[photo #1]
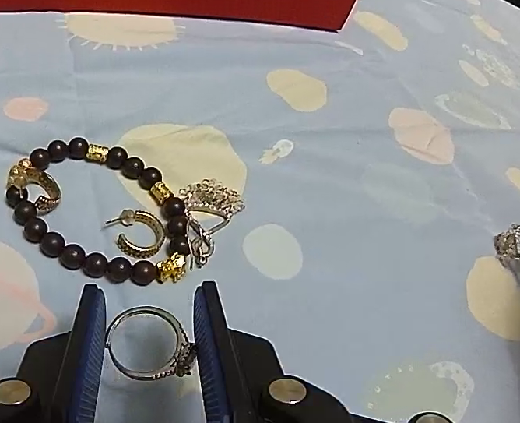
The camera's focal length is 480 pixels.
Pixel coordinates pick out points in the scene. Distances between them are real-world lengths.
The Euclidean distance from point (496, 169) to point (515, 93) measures 137 millimetres.
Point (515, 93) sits 369 millimetres from the camera.
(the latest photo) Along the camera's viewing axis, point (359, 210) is 211 millimetres out.
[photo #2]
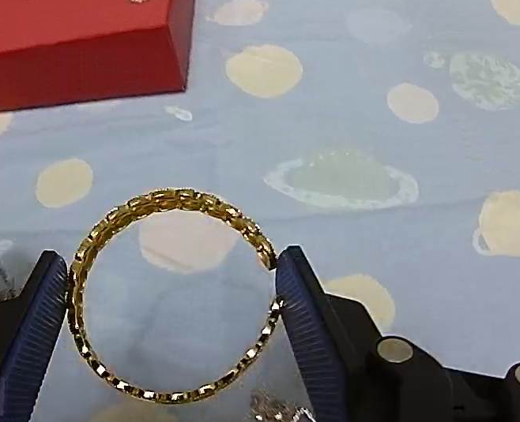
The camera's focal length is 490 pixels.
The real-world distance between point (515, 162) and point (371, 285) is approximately 104 millimetres.
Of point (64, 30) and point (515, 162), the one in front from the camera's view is point (515, 162).
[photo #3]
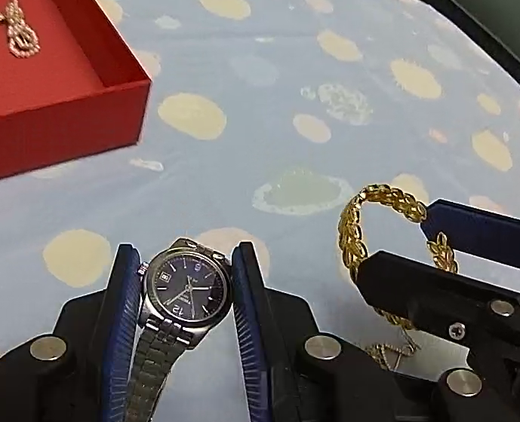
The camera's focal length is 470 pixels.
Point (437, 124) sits 407 millimetres from the camera.
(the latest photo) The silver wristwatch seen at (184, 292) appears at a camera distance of 122 millimetres.
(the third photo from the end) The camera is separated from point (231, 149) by 205 millimetres.
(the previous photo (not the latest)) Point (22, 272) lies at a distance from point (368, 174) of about 176 millimetres.
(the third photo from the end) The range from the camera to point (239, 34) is 263 millimetres.
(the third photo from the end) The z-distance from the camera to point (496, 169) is 279 millimetres.
